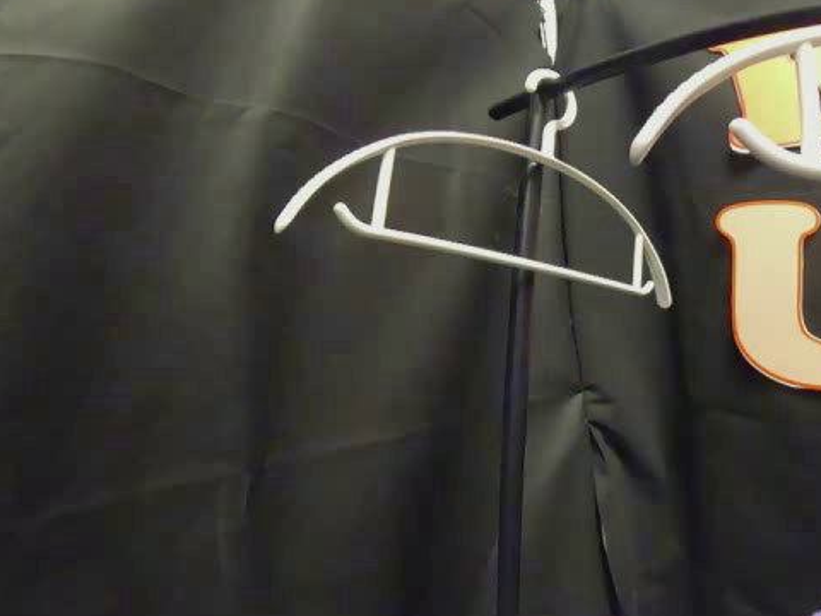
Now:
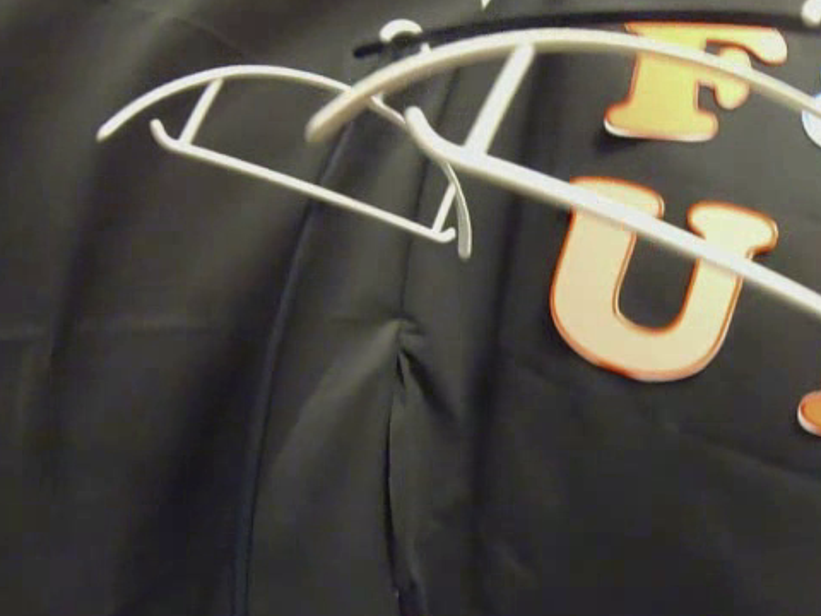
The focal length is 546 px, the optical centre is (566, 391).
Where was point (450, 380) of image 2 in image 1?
[644, 442]
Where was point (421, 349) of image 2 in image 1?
[610, 417]
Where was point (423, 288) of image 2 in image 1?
[597, 355]
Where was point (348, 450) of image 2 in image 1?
[566, 532]
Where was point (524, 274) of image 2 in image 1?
[695, 319]
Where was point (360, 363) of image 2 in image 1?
[554, 443]
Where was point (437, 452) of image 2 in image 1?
[655, 515]
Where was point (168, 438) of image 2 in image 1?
[385, 553]
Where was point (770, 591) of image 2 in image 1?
out of view
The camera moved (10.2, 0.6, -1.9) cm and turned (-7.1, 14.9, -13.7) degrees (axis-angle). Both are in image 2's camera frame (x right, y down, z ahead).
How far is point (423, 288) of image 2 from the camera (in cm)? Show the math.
In image 1: (597, 355)
Lens distortion: too large to triangulate
Depth by eye ≈ 94.7 cm
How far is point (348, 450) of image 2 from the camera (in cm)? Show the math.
In image 1: (566, 532)
Lens distortion: too large to triangulate
Depth by eye ≈ 90.1 cm
